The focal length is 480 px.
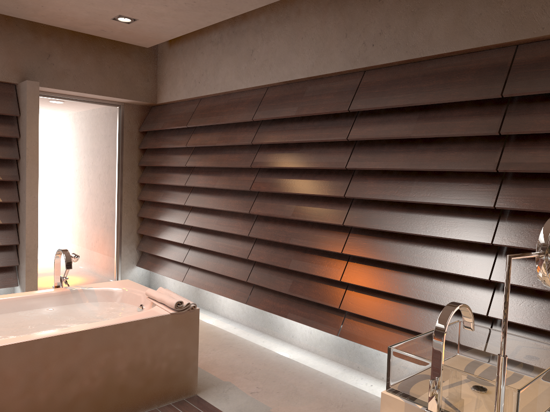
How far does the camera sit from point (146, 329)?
2478mm

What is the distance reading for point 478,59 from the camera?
2.62 meters

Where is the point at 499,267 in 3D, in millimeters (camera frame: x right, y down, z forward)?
(1163, 318, 2465)

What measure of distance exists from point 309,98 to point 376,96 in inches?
23.9

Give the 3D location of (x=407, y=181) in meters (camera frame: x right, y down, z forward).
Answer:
(0.80, -0.15, 2.89)

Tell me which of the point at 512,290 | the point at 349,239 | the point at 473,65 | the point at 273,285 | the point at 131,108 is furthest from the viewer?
the point at 131,108

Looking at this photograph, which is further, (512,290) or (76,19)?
(76,19)

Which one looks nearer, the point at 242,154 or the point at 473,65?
the point at 473,65

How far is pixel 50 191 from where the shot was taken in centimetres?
474

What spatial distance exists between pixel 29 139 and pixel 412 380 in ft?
12.8

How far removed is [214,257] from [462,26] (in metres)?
2.77

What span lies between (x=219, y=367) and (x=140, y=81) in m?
3.20

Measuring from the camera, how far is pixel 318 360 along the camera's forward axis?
11.4 feet

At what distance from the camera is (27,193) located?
4104mm

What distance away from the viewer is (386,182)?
118 inches

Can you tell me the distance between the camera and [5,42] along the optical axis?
13.5ft

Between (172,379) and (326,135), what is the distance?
6.02 feet

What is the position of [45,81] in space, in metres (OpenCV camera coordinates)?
(-2.11, -1.14, 4.37)

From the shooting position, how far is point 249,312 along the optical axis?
4188 millimetres

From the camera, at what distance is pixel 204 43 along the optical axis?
14.7ft

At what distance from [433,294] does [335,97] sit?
57.2 inches

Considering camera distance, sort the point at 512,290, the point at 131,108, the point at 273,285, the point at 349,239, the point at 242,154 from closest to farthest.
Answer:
the point at 512,290, the point at 349,239, the point at 273,285, the point at 242,154, the point at 131,108

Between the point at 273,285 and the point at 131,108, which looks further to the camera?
the point at 131,108
